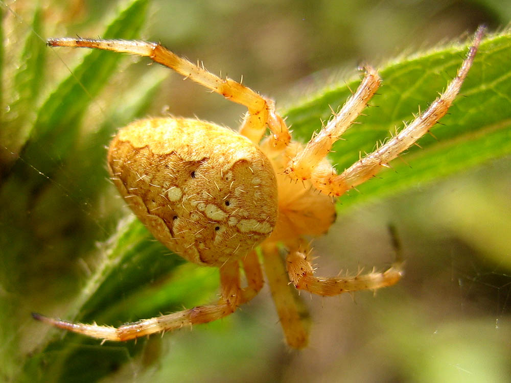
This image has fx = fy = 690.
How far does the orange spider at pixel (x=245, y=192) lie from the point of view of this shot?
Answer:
3 cm
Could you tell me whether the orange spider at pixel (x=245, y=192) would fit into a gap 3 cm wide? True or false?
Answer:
True
